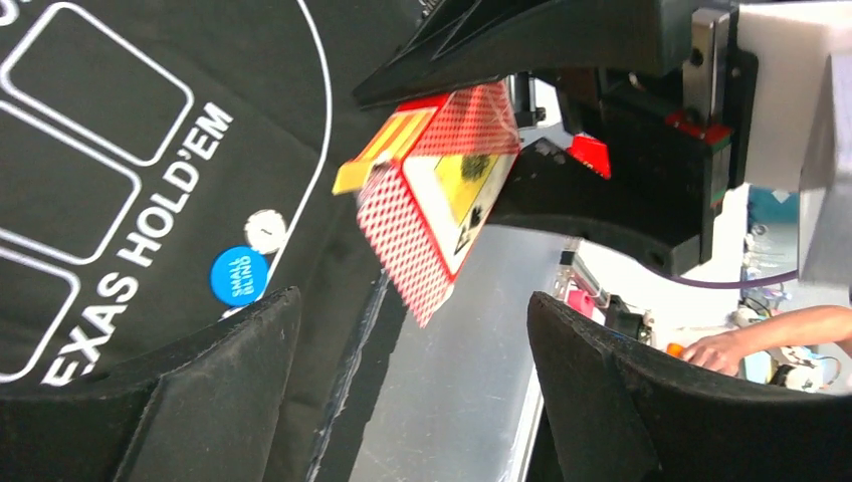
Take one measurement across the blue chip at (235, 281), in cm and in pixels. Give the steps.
True size ~ 5.0 cm
Endpoints: (222, 301), (255, 251)
Apparent size = sqrt((255 - 222)**2 + (301 - 251)**2) = 60 px
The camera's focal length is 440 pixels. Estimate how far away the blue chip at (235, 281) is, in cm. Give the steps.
Depth = focal length * true size / apparent size = 440 * 5.0 / 60 = 36.7 cm
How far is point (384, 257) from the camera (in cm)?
14.2
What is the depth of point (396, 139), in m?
0.147
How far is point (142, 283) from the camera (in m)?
0.315
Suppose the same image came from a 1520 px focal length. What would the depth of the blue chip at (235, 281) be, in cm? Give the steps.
Depth = focal length * true size / apparent size = 1520 * 5.0 / 60 = 126.7 cm
